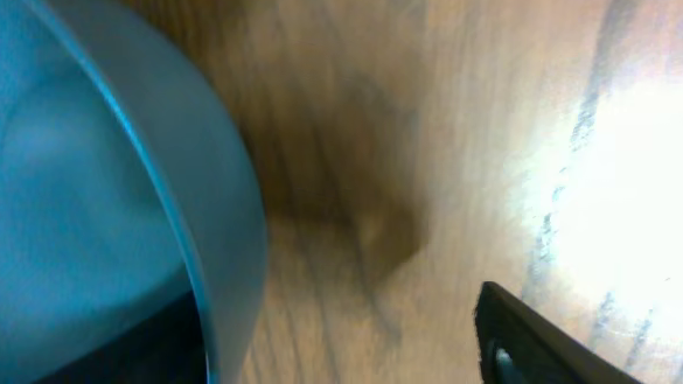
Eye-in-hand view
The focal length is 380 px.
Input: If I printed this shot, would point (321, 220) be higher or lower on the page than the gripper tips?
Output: higher
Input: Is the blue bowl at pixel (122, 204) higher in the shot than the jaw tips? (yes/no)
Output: yes
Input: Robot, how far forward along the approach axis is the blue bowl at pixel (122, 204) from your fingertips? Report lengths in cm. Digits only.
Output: 4.6
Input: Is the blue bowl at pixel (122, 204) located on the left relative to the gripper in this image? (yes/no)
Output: yes
